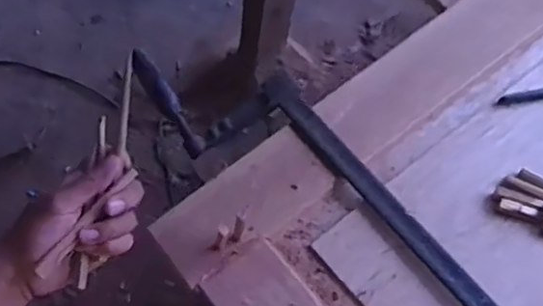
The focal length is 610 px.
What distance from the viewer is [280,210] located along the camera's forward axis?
76.1cm

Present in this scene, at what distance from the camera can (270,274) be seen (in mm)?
709

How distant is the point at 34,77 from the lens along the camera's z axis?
180.0 cm

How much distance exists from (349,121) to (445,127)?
0.120m

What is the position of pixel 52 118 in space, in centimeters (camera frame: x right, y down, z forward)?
(-65.3, -10.4, 174.9)

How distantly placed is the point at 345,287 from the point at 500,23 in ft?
1.429

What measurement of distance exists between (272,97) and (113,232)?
1.134ft

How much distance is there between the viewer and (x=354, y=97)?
2.748ft

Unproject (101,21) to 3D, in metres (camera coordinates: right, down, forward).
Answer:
(-0.556, -0.425, 1.959)

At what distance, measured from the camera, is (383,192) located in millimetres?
782

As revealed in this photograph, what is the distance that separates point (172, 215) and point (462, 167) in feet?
1.206

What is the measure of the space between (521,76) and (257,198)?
1.298ft

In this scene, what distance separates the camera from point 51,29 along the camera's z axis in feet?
6.327

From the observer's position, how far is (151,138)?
1.745 m

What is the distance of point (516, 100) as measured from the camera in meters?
0.868

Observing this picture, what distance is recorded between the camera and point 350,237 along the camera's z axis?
76.0 cm

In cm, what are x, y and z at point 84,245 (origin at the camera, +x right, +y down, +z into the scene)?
(-16.4, 8.1, 51.0)

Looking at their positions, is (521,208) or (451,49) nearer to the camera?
(521,208)

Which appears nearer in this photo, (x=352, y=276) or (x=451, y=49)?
(x=352, y=276)

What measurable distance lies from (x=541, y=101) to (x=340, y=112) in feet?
0.864
